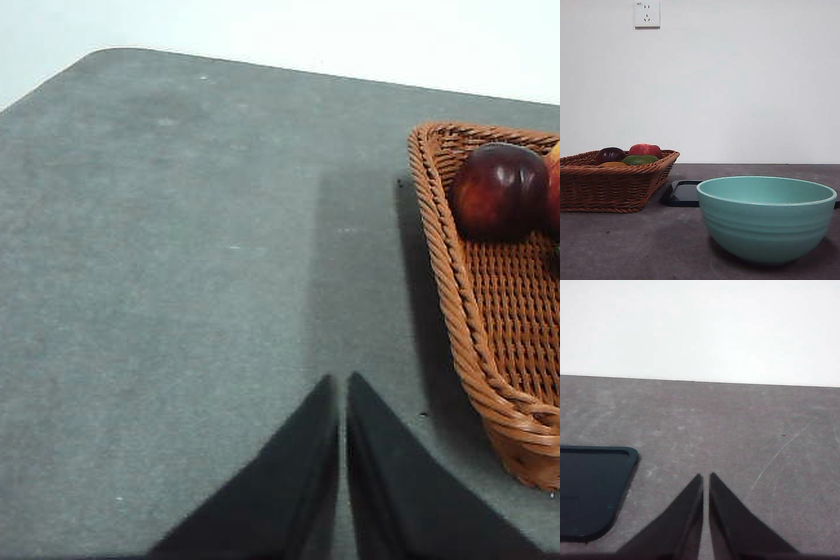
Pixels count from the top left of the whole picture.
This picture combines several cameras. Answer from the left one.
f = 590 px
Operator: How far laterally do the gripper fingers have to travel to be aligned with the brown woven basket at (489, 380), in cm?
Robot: 5.1 centimetres right
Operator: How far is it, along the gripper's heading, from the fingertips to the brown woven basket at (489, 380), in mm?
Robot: 76 millimetres
